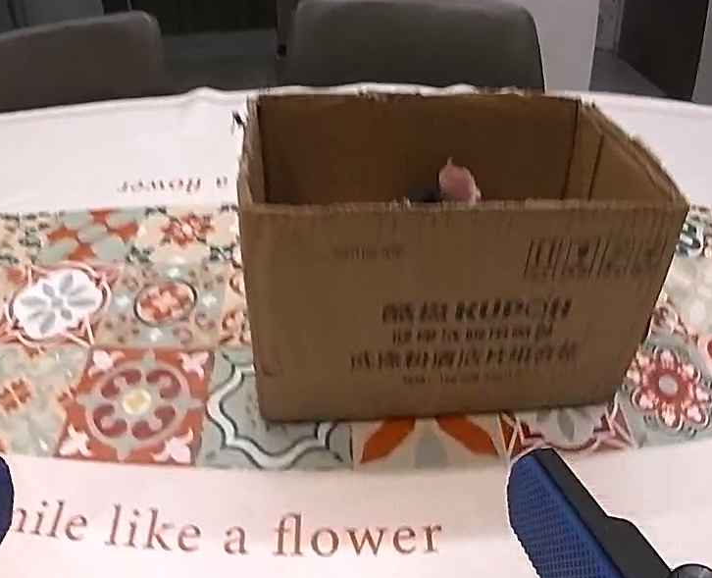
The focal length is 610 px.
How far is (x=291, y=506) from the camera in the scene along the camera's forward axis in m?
0.32

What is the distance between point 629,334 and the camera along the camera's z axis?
334 millimetres

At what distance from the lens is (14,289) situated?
0.46m

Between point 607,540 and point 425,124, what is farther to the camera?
point 425,124

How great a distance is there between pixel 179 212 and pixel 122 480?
0.30 meters

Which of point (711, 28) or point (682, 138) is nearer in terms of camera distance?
point (682, 138)

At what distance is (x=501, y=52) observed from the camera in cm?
82.3

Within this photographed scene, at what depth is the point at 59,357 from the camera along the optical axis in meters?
0.40

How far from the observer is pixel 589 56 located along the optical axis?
157.4 centimetres

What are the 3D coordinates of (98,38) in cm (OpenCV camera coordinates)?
(-36.6, -37.0, 77.0)

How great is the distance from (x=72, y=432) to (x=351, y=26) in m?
0.69

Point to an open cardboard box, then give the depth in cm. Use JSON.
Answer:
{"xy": [454, 293], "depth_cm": 30.3}

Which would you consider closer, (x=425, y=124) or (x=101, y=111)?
(x=425, y=124)

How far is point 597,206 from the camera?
0.28 m

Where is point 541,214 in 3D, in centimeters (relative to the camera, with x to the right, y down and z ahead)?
(8.9, -3.5, 27.5)

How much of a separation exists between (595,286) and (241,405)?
0.23 metres

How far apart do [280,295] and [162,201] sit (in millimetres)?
328

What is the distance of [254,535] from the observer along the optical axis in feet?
1.00
